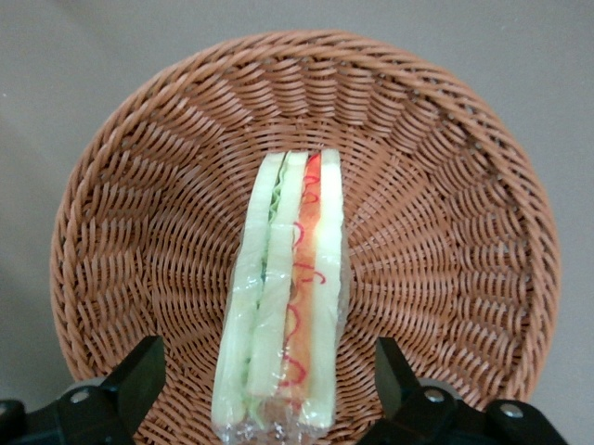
Nudging the basket located at (445, 184) so it sits further from the image's vertical centre line means moving it which way, right or left? -> right
To shove the basket located at (445, 184) toward the middle of the image, which side of it do you press on, left or right? -> right
